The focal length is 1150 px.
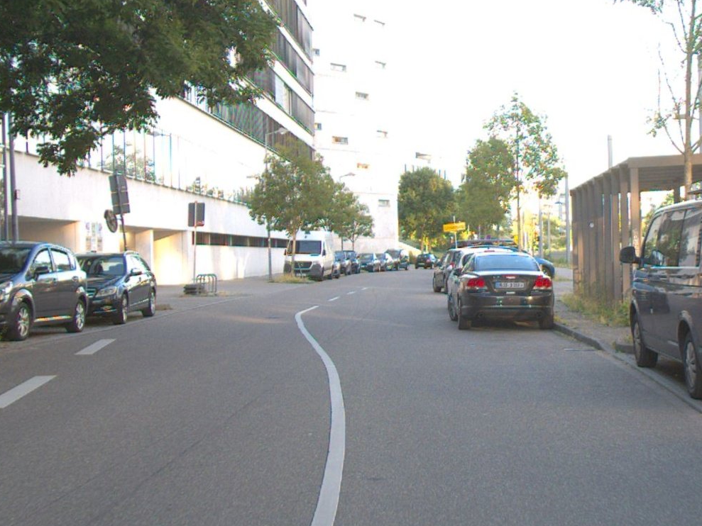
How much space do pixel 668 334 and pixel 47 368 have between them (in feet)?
26.1

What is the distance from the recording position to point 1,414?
11011mm

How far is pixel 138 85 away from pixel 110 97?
2.01 feet

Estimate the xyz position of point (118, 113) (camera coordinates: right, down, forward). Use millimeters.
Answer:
(-3941, -2433, 20074)

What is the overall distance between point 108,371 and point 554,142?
102 feet

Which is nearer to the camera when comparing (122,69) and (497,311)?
(122,69)

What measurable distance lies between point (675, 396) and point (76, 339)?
12154 millimetres

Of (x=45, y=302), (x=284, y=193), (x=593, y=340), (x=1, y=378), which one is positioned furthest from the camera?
(x=284, y=193)

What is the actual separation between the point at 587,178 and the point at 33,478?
751 inches

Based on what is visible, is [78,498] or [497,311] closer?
[78,498]

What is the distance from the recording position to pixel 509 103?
43.6 metres

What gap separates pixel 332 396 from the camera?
1185 centimetres

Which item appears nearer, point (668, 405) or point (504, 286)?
point (668, 405)

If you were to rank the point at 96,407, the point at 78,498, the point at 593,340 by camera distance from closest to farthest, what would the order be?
the point at 78,498, the point at 96,407, the point at 593,340

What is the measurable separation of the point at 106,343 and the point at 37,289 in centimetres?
152

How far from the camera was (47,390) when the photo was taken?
12.9 m

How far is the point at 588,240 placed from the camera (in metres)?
25.7

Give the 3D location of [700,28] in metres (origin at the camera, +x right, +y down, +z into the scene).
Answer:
(4.71, -3.02, 15.04)

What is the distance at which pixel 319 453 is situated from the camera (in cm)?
859

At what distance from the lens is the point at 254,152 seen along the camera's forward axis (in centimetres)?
7018

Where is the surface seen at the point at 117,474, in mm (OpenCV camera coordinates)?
(-1573, 1368, 8046)

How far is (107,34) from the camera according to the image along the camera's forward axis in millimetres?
16779

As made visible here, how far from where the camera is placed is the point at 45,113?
69.9 ft
